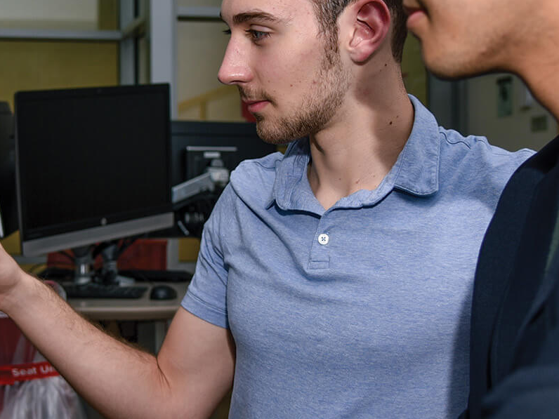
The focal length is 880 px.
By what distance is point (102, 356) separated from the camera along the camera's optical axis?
124cm

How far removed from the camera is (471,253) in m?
1.19

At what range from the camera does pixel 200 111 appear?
4667 mm

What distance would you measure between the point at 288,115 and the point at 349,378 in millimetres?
409

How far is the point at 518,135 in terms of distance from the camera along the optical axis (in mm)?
4236

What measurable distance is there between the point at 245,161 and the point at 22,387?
72 centimetres

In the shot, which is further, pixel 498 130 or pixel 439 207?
pixel 498 130

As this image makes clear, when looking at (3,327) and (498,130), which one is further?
(498,130)

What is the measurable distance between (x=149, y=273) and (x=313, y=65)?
1.79m

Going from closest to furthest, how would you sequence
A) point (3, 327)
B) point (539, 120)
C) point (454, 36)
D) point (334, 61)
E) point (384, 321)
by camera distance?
point (454, 36) → point (384, 321) → point (334, 61) → point (3, 327) → point (539, 120)

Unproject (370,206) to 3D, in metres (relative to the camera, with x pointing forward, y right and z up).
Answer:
(1.22, 0.12, 0.00)

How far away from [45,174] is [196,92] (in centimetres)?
243

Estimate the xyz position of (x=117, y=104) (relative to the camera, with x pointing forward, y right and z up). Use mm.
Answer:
(2480, -460, 301)

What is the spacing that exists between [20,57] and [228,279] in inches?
151

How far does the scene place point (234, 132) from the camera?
3.05 metres

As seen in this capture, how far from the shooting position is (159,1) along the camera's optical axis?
4311 mm

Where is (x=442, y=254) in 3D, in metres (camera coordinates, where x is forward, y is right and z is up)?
(1.19, 0.21, -0.06)

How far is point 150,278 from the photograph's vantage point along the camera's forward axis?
9.73 ft

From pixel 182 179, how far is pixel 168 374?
5.65 ft

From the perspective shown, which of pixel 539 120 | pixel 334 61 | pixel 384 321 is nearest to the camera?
pixel 384 321

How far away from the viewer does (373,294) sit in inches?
45.8

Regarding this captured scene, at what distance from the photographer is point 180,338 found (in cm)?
134

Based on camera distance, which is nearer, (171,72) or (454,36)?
(454,36)
